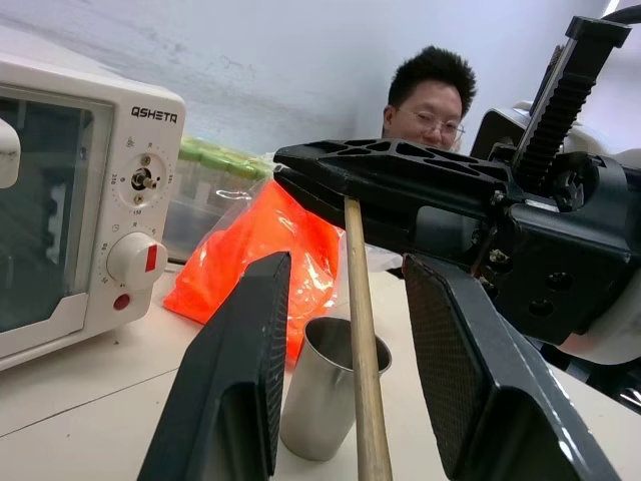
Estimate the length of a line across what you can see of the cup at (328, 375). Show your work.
Real size ~ 9.7 cm
Opposite edges: (307, 458), (344, 319)
Size in pixels = sqrt((344 - 307)**2 + (458 - 319)**2) = 144 px
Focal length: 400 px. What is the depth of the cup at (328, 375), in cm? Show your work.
Depth = focal length * real size / size in pixels = 400 * 9.7 / 144 = 26.9 cm
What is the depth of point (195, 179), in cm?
45.3
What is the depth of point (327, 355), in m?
0.282
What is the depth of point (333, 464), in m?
0.272
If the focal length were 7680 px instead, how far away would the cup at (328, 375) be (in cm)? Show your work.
Depth = focal length * real size / size in pixels = 7680 * 9.7 / 144 = 517.3 cm
